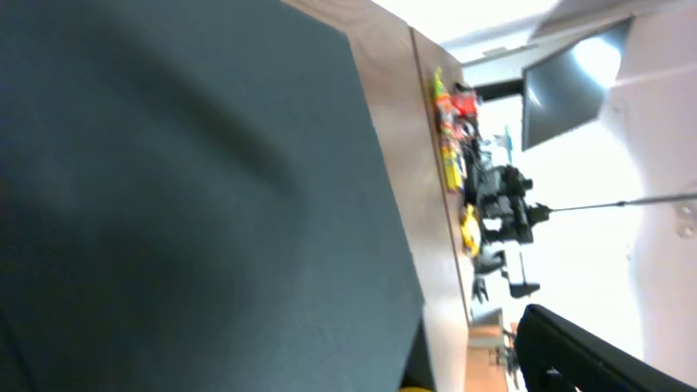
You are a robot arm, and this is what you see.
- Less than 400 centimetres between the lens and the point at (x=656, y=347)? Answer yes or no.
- yes
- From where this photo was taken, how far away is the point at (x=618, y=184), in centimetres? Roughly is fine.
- The depth is 188 centimetres.
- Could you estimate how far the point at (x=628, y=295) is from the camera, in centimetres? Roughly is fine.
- It's roughly 193 centimetres from the lens.
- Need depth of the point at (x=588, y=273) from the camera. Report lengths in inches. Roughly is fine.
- Approximately 78 inches.
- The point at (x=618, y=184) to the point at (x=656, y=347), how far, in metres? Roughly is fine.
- The distance is about 0.95 metres.
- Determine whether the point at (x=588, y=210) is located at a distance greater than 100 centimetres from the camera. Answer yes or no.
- yes
